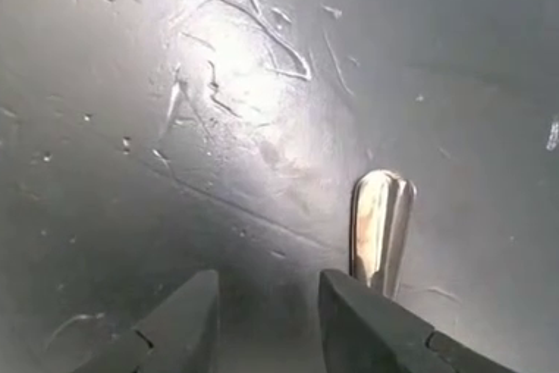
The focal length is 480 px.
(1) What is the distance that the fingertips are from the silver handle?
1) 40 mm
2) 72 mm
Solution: 1
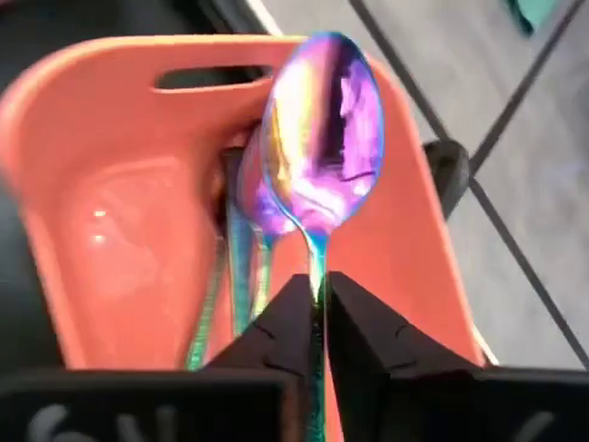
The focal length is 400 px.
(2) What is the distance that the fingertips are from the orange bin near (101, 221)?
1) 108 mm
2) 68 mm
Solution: 1
